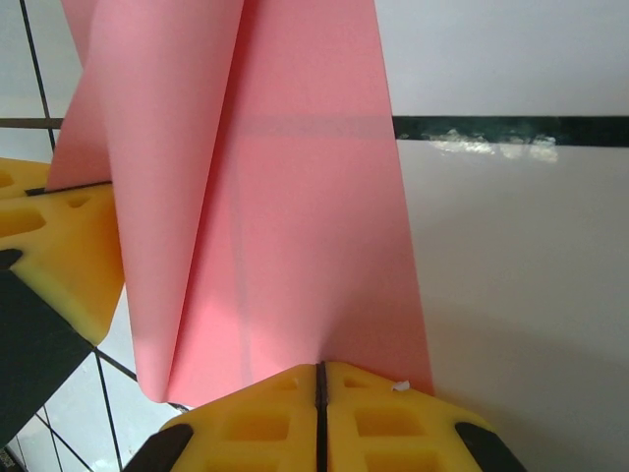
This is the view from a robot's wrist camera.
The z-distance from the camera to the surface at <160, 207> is 86 mm.
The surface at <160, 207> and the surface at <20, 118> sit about 123 mm from each other.
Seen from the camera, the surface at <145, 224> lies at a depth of 88 mm.
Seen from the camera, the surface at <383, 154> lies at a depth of 70 mm.
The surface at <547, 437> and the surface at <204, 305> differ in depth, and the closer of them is the surface at <547, 437>.
